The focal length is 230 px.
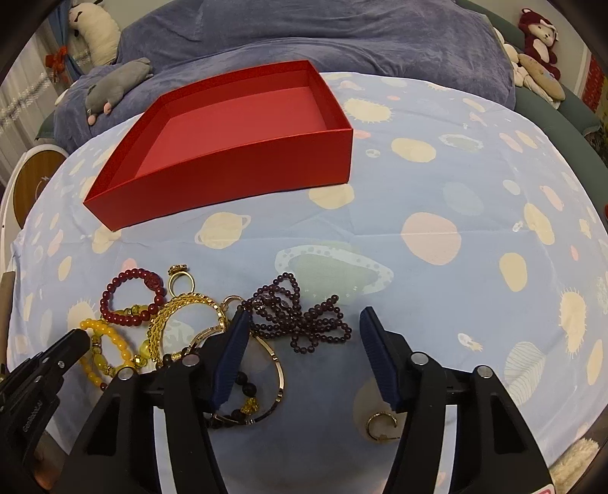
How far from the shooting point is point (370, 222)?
160 millimetres

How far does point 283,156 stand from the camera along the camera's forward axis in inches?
5.90

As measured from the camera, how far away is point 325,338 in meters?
0.12

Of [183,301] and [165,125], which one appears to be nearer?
[183,301]

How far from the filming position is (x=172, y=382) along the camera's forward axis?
6.0cm

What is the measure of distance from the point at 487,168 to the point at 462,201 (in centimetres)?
8.3

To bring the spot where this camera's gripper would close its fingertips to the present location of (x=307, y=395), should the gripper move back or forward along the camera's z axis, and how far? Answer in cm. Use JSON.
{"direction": "back", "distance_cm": 2.0}

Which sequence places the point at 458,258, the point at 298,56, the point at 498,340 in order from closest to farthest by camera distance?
the point at 498,340
the point at 458,258
the point at 298,56

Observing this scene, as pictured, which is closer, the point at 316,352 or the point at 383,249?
the point at 316,352

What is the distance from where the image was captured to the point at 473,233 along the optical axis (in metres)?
0.15

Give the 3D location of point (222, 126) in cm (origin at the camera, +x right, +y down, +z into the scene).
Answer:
(-10.4, -16.0, 24.8)

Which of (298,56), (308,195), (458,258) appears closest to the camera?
(458,258)

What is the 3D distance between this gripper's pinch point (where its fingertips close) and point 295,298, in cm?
1.5

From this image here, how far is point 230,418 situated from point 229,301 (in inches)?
2.83

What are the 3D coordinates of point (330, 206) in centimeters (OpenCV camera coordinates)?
(1.8, -3.6, 16.9)

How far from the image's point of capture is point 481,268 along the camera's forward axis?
0.14m

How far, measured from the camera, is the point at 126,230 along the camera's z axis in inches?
7.02

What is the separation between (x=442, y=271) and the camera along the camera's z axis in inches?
5.40

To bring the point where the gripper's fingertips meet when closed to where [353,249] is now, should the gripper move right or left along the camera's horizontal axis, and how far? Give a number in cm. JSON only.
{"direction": "right", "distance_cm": 3.0}

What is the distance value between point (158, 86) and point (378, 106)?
36.77 inches

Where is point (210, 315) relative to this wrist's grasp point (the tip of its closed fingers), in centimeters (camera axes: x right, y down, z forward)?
(-6.0, 0.1, 0.7)

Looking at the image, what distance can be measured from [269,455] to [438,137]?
321 millimetres

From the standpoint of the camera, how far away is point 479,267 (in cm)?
13.5

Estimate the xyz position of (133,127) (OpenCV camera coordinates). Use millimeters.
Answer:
(-217, -162, 206)

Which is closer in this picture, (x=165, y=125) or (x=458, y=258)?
(x=458, y=258)

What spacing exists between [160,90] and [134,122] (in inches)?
20.40

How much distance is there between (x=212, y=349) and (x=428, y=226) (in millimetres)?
157
